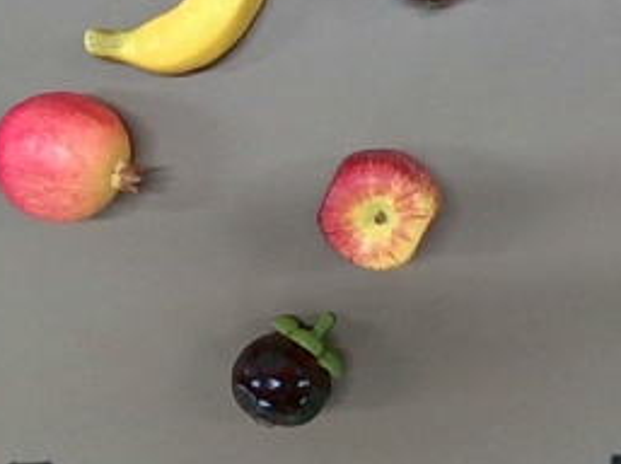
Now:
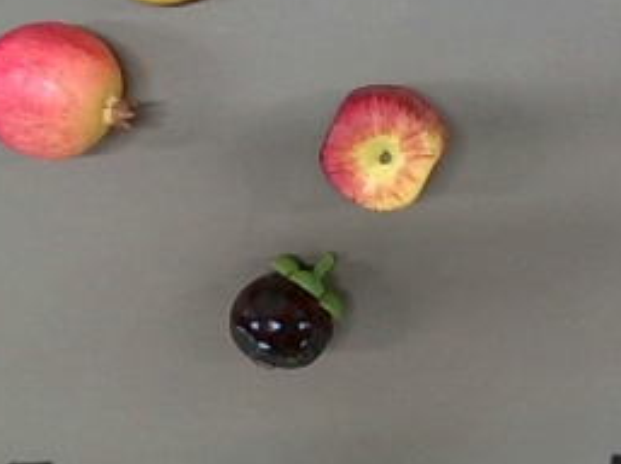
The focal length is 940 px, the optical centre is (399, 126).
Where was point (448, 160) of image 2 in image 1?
[441, 220]
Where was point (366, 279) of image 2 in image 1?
[364, 337]
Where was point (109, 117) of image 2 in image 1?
[117, 181]
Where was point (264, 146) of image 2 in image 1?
[265, 209]
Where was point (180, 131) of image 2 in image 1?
[184, 195]
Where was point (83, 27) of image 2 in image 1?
[94, 97]
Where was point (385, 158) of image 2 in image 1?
[380, 218]
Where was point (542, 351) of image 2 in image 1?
[536, 409]
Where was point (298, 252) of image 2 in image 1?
[298, 312]
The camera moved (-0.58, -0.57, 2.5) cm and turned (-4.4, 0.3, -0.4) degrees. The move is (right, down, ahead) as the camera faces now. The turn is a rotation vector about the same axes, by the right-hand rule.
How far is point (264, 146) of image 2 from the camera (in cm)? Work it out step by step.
In image 1: (265, 209)
Lens distortion: small
Without the rotation = (265, 209) rotated by (4.4, -0.3, 0.4) degrees = (260, 136)
Shift in y = 136 - 146 = -10 px
Pixels from centre = 136 - 126 = 10 px
Depth = (focal length * move down - pixels from centre * move ahead) / shift = (940 * (-0.57) - 10 * 2.5) / (-10) = (-535.8 - 25) / (-10) = -560.8 / (-10) = 56.1 cm
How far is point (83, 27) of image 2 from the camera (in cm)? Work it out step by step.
In image 1: (94, 97)
Lens distortion: small
Without the rotation = (94, 97) rotated by (4.4, -0.3, 0.4) degrees = (87, 22)
Shift in y = 22 - 27 = -5 px, too small to triangulate
Estimated depth ≈ 55.7 cm
